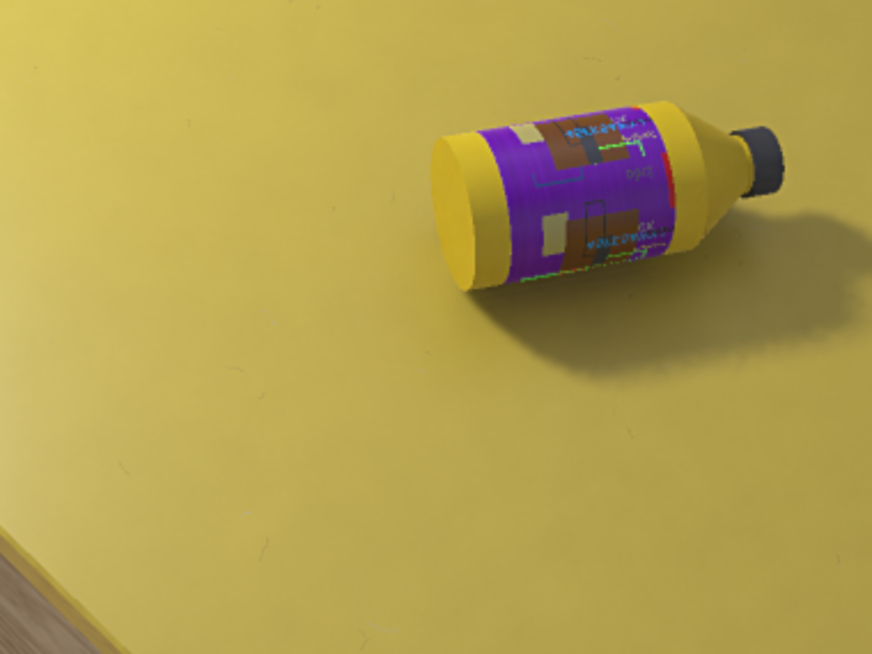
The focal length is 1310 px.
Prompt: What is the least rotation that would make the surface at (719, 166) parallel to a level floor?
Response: 49 deg

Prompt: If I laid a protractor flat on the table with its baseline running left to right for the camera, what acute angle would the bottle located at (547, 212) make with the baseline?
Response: 16 deg

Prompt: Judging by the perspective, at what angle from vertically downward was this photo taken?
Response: 36 deg

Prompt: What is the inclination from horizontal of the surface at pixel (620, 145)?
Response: 9 deg

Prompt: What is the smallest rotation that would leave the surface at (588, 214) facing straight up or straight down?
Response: 56 deg

